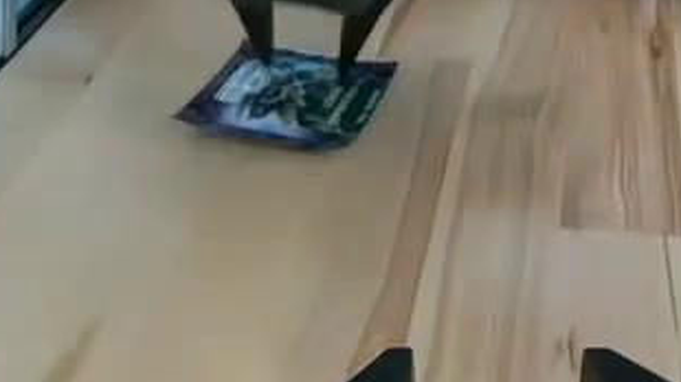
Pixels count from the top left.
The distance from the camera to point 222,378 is 22.6 centimeters.
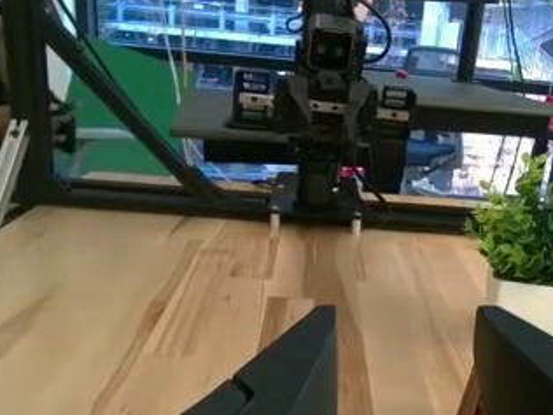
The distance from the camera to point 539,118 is 105.3 centimeters.
